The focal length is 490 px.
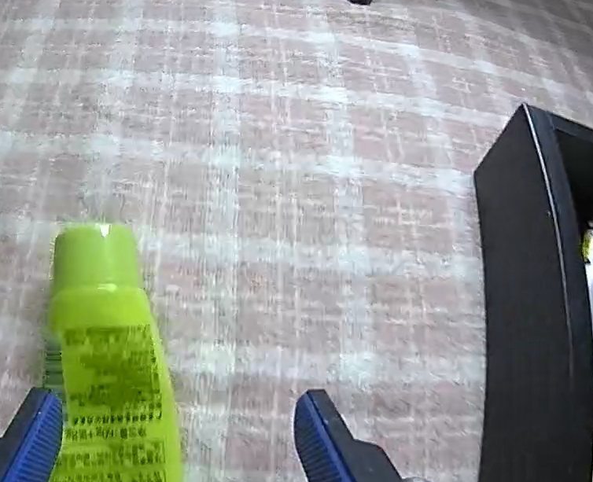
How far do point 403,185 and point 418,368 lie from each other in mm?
75

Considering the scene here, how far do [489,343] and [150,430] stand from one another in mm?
124

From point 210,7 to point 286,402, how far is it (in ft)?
0.655

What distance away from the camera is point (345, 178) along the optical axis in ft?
0.634

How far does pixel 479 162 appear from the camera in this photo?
0.698 feet

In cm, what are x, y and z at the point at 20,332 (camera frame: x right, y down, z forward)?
(-9.3, 3.1, 14.2)

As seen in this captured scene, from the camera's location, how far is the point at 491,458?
146mm

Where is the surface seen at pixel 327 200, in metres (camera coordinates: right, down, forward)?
(0.012, -0.016, 0.187)

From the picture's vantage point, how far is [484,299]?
18.0 centimetres

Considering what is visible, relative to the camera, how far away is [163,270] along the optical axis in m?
0.162

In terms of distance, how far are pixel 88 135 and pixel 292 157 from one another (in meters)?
0.085

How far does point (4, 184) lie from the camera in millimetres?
166

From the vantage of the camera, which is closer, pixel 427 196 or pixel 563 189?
pixel 563 189

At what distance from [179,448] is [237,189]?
0.097 meters

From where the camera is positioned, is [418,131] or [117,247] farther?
[418,131]

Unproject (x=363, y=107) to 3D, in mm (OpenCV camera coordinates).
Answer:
(33, -61, 214)

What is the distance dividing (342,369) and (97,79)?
0.162 metres

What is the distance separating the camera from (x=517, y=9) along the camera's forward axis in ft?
0.971

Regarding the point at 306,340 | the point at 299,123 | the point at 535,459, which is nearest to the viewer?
the point at 535,459

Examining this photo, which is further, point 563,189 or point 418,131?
point 418,131

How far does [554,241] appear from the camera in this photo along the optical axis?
5.61 inches

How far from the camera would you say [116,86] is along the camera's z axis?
198 millimetres

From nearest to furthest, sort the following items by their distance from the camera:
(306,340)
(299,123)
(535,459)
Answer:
(535,459), (306,340), (299,123)
